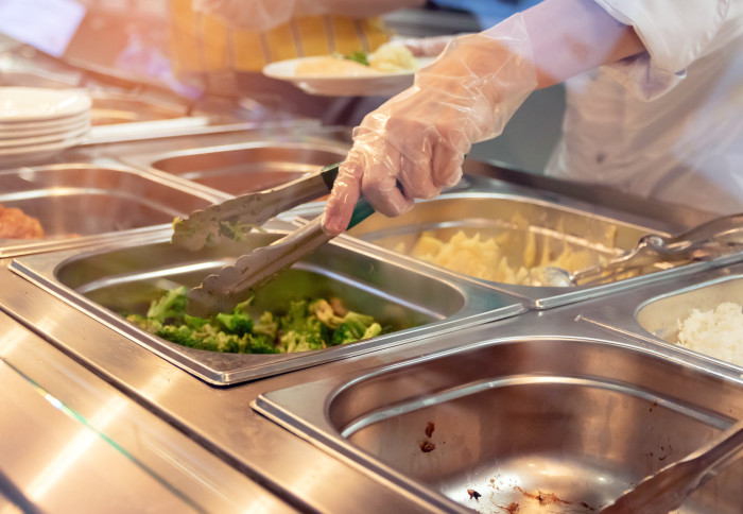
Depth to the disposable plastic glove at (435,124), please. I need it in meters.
I'd estimate 0.852 m.
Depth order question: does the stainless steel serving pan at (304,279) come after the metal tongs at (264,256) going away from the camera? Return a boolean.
True
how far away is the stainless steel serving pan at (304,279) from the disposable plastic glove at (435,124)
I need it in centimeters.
Around 20.0 cm.
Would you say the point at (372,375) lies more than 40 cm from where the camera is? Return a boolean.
True
